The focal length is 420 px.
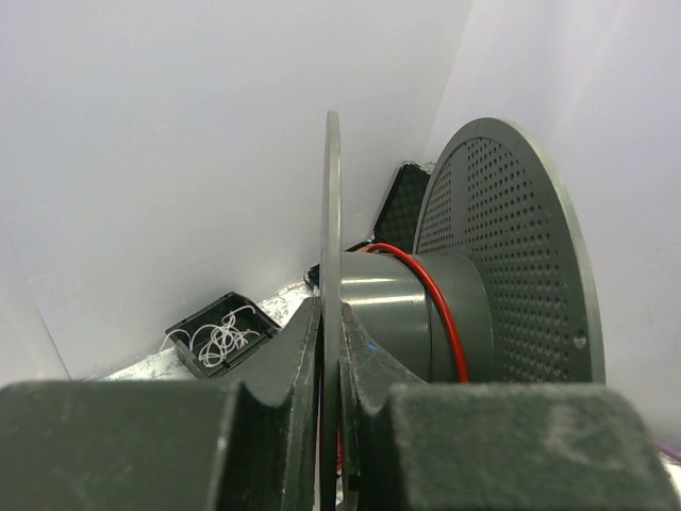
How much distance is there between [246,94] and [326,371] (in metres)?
0.55

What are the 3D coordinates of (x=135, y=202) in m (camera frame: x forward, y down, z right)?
(0.561, -0.076, -0.266)

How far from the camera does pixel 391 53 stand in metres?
0.70

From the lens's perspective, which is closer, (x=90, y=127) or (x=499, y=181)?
(x=499, y=181)

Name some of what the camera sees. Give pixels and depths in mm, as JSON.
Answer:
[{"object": "white wall", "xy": [160, 160], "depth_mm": 548}, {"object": "dark grey plastic spool", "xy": [500, 277], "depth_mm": 142}]

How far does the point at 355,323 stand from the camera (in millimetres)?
117

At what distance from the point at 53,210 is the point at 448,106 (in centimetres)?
73.6

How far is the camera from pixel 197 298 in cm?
75.6

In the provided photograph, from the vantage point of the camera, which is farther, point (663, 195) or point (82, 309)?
point (663, 195)

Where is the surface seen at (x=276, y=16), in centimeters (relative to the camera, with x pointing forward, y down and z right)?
(53.3, -31.2, -7.2)

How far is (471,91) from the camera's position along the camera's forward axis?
0.82 m

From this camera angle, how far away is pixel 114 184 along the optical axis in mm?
526

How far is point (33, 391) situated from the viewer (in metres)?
0.03

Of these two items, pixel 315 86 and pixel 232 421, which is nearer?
pixel 232 421

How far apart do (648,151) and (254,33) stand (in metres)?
0.62

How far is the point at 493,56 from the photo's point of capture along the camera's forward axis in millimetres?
770

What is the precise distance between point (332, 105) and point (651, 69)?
47.9 cm

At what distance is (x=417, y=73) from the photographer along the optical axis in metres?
0.78
